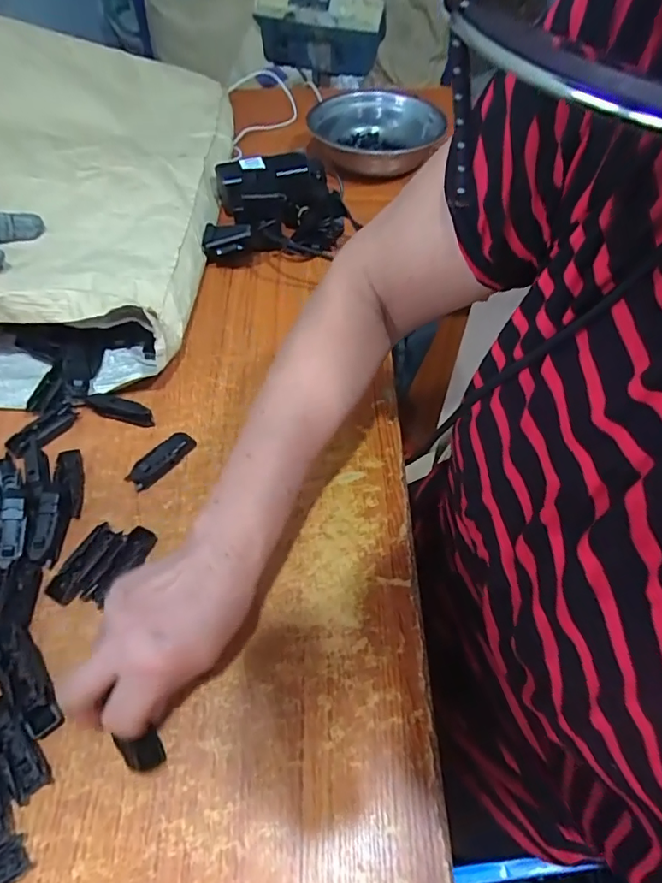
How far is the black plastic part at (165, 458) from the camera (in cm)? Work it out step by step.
Edges: (131, 483), (190, 436)
Physical size ≈ 6.9 cm
Size in the image = √((190 − 131)² + (483 − 436)²) = 75 px
Focal length ≈ 510 px
Distance = focal length × physical size ÷ size in the image = 510 × 6.9 ÷ 75 = 46.9 cm
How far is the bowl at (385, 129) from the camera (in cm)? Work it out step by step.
Edges: (307, 126), (447, 126)
Physical size ≈ 21.8 cm
Size in the image = 447 − 307 = 140 px
Distance = focal length × physical size ÷ size in the image = 510 × 21.8 ÷ 140 = 79.4 cm
